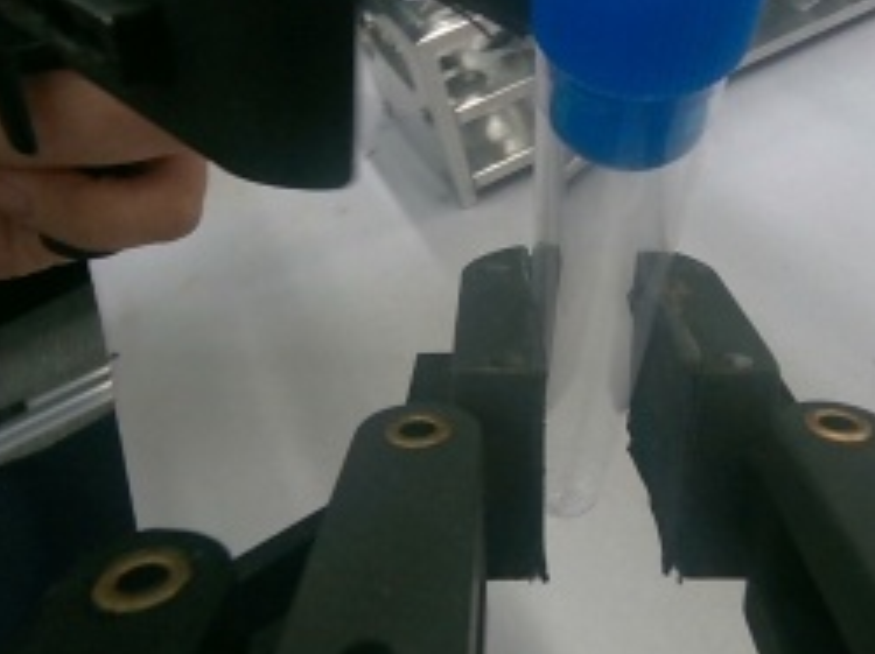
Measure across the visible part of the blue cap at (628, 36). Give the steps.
Physical size ≈ 1.3 cm
Edges: (537, 36), (750, 36)
Apparent size = 750 - 537 = 213 px
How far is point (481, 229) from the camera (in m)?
0.298
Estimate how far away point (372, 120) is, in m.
0.368
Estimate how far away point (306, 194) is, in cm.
33.7
